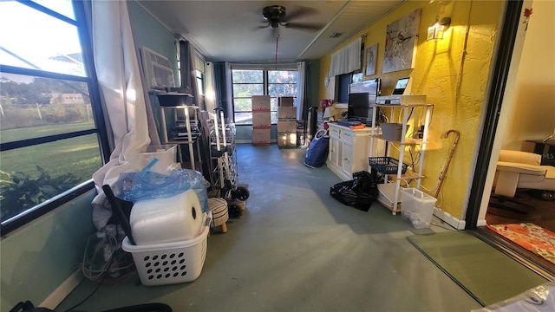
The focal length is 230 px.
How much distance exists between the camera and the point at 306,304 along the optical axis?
4.46 ft

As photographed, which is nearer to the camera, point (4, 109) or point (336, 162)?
point (4, 109)

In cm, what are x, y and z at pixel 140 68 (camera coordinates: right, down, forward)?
(-127, -81, 208)

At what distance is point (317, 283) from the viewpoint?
1512 millimetres

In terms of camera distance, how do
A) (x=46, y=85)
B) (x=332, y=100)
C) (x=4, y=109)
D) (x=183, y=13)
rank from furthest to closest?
(x=332, y=100), (x=183, y=13), (x=46, y=85), (x=4, y=109)

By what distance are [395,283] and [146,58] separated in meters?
3.11

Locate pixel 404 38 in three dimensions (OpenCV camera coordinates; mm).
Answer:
(1461, -1351, 2602)

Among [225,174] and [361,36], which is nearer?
[225,174]

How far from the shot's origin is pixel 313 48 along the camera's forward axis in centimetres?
484

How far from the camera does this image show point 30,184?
1.38 metres

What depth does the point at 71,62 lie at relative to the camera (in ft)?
5.46

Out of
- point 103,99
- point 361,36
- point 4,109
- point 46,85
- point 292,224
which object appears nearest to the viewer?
point 4,109

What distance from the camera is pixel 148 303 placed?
1.34 meters

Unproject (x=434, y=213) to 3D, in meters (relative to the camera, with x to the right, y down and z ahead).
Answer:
(1.64, 0.60, 2.37)

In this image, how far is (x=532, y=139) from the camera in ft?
9.78

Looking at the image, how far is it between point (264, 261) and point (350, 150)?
209cm

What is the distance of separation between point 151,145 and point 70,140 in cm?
64

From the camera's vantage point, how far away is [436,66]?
2.23 meters

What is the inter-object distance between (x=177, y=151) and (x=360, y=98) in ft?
9.19

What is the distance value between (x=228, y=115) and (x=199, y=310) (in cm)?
544

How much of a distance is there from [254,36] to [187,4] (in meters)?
1.52

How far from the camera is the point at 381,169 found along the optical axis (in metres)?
2.40

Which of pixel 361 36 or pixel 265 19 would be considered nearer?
pixel 265 19
